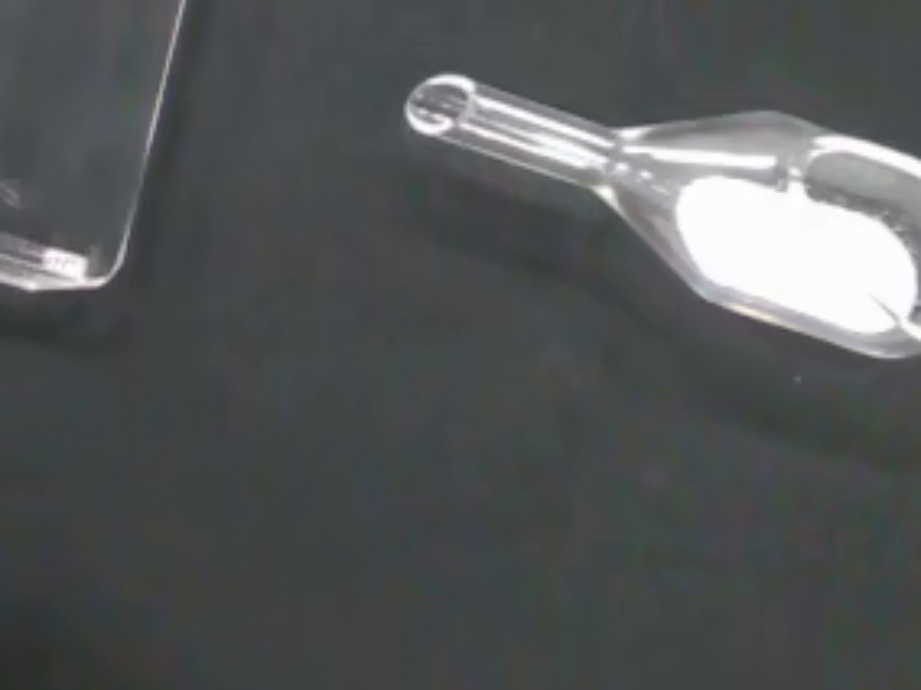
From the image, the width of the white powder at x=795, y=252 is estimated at 1.9 centimetres.
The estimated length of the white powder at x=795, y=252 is 4.5 centimetres.
